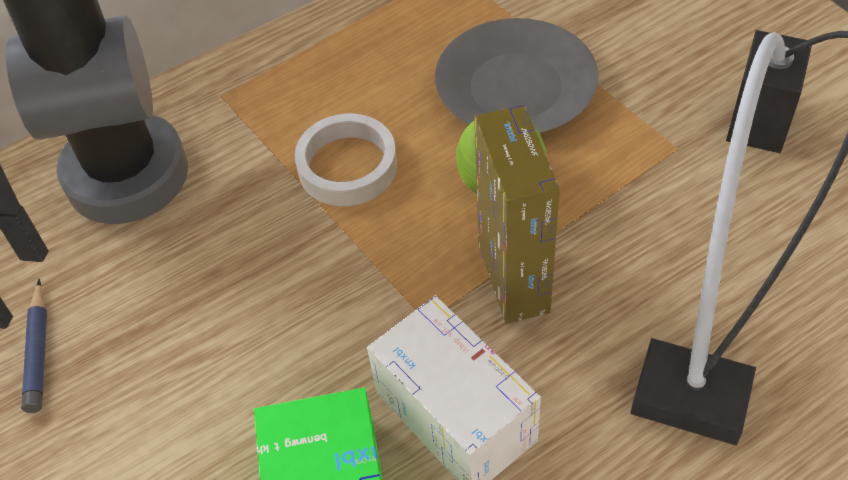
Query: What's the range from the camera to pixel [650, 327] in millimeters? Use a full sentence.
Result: The distance between the camera and pixel [650, 327] comes out to 869mm.
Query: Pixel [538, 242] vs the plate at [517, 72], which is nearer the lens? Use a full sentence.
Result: Of pixel [538, 242] and the plate at [517, 72], the lower depth value goes to pixel [538, 242].
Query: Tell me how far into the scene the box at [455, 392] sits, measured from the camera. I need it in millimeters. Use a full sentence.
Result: In this image, the depth of the box at [455, 392] is roughly 758mm.
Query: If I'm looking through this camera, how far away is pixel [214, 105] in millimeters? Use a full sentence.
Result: From where the picture was taken, pixel [214, 105] is about 1053mm away.
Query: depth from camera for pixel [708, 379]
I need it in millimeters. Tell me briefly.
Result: The range from the camera to pixel [708, 379] is 807mm.
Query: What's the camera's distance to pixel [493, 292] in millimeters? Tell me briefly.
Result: From the viewpoint of this photo, pixel [493, 292] is 899mm away.
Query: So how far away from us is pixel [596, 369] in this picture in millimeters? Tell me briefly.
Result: Judging by eye, pixel [596, 369] is 849mm from the camera.
